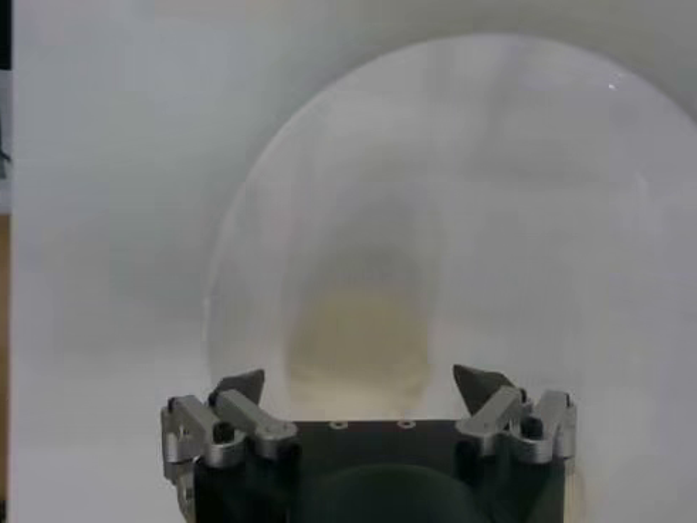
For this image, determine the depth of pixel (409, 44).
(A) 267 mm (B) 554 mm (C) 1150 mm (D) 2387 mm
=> A
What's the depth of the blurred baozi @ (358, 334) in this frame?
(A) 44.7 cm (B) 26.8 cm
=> B
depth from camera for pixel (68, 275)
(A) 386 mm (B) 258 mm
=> B
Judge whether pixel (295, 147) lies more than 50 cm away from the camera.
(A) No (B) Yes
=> A
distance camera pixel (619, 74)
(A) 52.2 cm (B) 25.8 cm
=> B
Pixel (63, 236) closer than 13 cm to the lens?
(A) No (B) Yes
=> A
